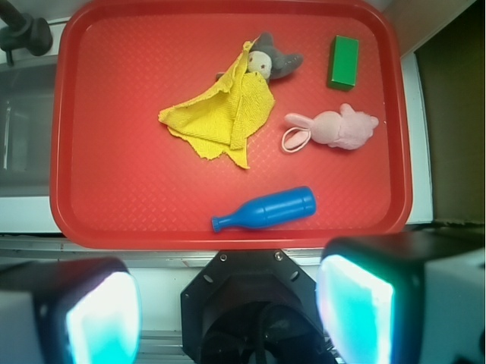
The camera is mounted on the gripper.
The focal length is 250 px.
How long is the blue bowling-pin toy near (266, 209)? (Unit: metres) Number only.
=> 0.108
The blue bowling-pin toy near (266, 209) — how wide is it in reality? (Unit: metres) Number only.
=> 0.033
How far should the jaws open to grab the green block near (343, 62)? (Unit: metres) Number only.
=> 0.032
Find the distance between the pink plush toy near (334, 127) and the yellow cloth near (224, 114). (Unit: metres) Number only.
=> 0.116
